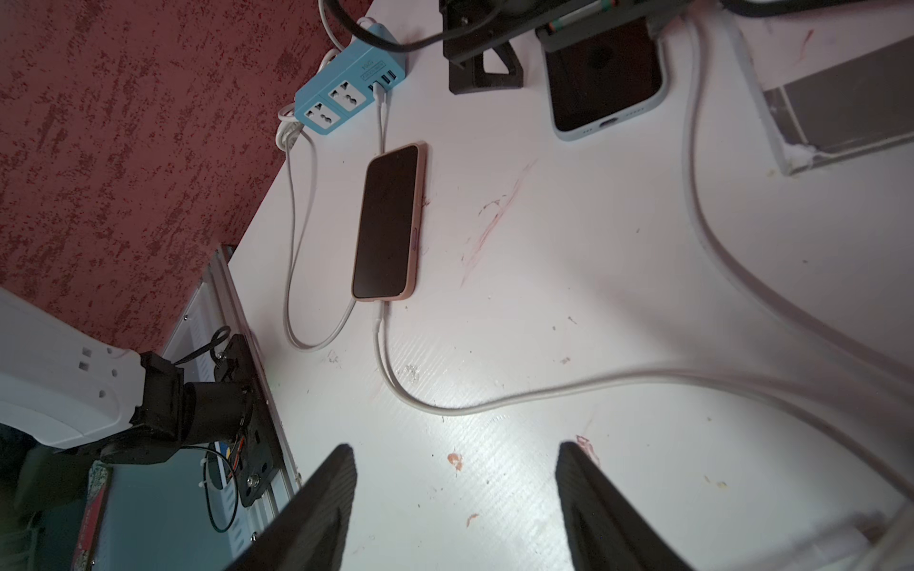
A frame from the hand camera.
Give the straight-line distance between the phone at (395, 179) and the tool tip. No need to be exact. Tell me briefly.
About 28 cm straight-line.
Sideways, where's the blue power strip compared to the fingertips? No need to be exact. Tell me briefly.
Roughly 15 cm left for the blue power strip.
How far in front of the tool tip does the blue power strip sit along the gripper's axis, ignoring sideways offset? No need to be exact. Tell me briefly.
Estimated 38 cm.
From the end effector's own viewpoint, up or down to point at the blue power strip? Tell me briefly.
Move up in the image.
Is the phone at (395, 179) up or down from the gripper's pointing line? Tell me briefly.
Shift up.
